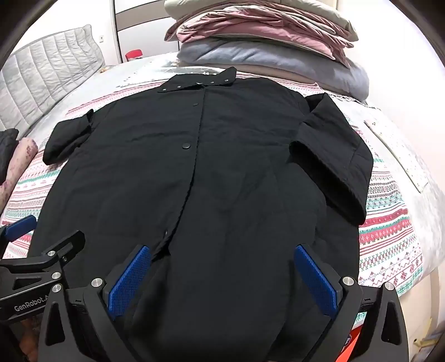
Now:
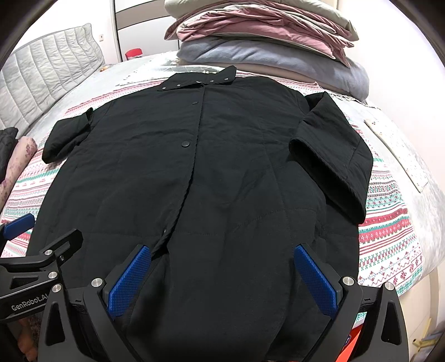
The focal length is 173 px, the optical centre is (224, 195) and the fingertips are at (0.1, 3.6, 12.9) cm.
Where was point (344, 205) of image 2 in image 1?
[344, 207]
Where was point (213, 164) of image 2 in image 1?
[213, 166]
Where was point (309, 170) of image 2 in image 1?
[309, 172]
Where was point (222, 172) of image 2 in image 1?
[222, 174]
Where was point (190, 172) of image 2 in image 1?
[191, 174]
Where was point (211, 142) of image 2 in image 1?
[212, 144]
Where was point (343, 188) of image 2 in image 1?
[344, 190]
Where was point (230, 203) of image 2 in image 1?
[231, 205]
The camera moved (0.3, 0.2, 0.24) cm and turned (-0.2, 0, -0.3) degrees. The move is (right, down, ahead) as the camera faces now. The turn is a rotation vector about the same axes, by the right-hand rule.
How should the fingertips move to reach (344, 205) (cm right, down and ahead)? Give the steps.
In image 1: (344, 207)
Lens distortion: too large to triangulate
Depth by eye ≈ 20.2 cm
Right of the camera ≈ 17.0 cm
Down from the camera ≈ 1.4 cm
From the fingertips = (right, down, depth) − fingertips = (17.0, 1.4, 20.2) − (0.1, 3.6, 12.9) = (16.9, -2.2, 7.3) cm
Between the fingers? no
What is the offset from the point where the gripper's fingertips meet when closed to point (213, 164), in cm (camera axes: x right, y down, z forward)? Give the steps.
In image 1: (213, 166)
Lens distortion: small
With the camera's turn undone = (213, 166) rotated by (0.2, 0, 0.3) degrees = (213, 165)
Disparity in y = 165 − 164 = 1 px, too small to triangulate
Depth by eye ≈ 24.5 cm
Right of the camera = (x − centre x) × depth / focal length = (213 − 224) × 24.5 / 173 = -1.6 cm
Down from the camera = (y − centre y) × depth / focal length = (164 − 195) × 24.5 / 173 = -4.4 cm
From the fingertips = (right, down, depth) − fingertips = (-1.6, -4.4, 24.5) − (0.1, 3.6, 12.9) = (-1.7, -8.0, 11.6) cm
Between the fingers? no
